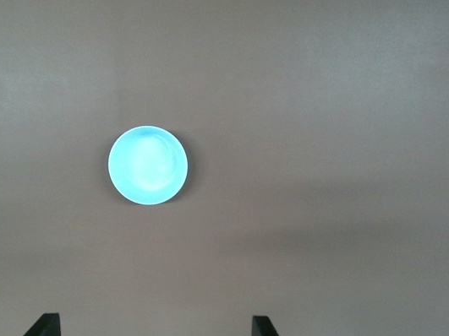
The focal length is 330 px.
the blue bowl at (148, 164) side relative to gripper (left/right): Left
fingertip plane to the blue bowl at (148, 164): 38.4 centimeters
